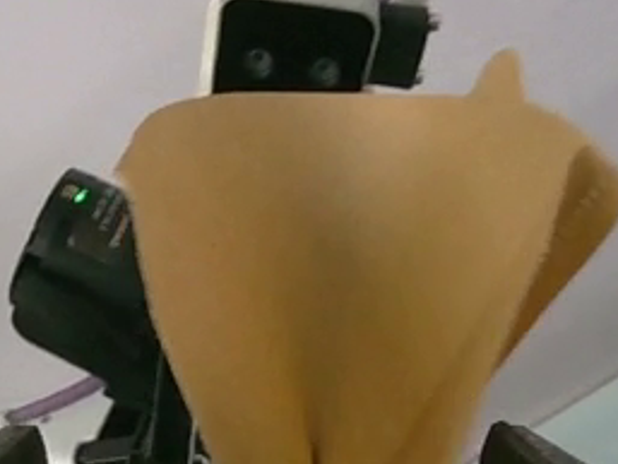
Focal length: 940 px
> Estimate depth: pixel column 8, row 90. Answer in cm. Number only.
70.6
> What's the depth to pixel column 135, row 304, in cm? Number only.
32.4
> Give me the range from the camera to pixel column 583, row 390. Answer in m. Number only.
0.848
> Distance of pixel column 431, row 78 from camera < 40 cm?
no
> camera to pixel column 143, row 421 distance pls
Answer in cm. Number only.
36.0
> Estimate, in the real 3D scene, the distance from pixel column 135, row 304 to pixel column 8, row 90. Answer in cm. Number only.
43.6
